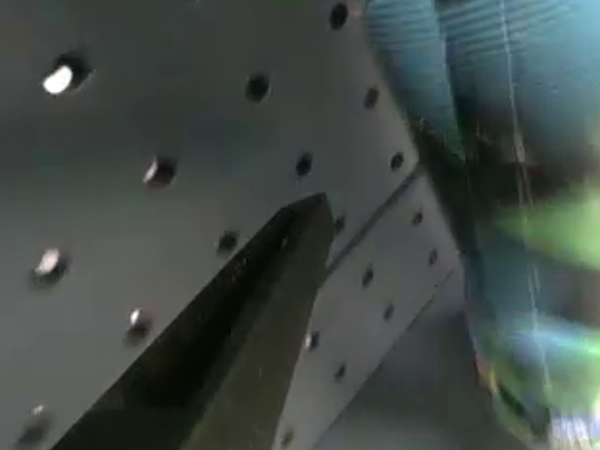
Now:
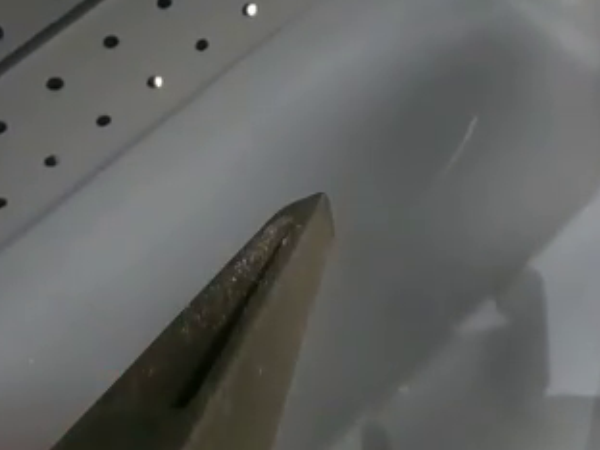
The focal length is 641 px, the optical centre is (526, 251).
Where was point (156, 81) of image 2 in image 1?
out of view
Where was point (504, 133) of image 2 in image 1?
out of view
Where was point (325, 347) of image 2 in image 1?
out of view
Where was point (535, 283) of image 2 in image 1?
out of view
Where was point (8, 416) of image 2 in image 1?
out of view
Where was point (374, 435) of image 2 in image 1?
out of view
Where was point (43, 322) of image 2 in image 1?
out of view
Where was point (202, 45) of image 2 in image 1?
out of view
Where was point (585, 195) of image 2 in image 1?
out of view
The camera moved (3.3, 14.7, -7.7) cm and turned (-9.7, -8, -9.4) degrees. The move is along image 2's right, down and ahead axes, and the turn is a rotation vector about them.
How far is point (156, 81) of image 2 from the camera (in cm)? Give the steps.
In image 1: out of view, so can't triangulate
Estimated depth ≈ 26.1 cm
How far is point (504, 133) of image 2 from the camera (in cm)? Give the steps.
In image 1: out of view, so can't triangulate
Estimated depth ≈ 25.1 cm
